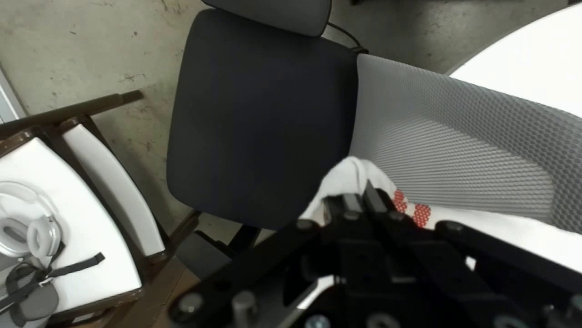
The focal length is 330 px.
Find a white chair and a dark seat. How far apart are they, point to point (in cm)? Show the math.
White chair: pixel (87, 255), depth: about 82.4 cm
Dark seat: pixel (263, 114), depth: about 81.8 cm
Difference in the image plane: about 55.8 cm
Depth difference = 82.4 - 81.8 = 0.6 cm
Total distance = sqrt(difference in the image plane^2 + depth difference^2) = sqrt(55.8^2 + 0.6^2) = 55.8 cm
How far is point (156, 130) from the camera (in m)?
1.440
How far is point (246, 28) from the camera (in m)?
0.766
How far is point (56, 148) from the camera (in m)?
0.803
